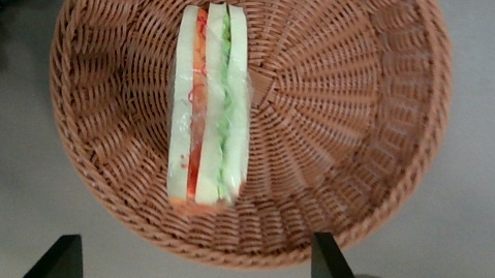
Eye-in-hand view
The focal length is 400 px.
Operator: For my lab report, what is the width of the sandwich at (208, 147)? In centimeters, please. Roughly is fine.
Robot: 5 cm
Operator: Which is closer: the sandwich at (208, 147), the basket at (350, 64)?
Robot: the sandwich
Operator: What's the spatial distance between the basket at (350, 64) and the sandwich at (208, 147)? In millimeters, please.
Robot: 149 mm
